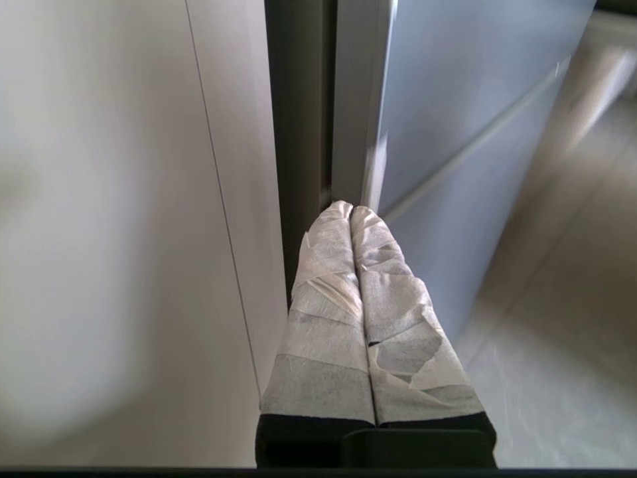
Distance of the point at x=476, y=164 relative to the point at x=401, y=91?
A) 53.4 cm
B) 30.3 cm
B

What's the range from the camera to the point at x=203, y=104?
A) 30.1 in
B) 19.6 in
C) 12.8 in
C

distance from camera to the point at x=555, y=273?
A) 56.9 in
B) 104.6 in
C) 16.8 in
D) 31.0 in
A

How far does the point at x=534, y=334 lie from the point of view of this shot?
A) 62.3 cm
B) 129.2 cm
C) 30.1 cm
B

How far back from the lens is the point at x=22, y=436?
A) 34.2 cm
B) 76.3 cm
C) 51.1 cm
A

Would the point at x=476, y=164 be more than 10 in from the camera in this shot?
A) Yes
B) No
A

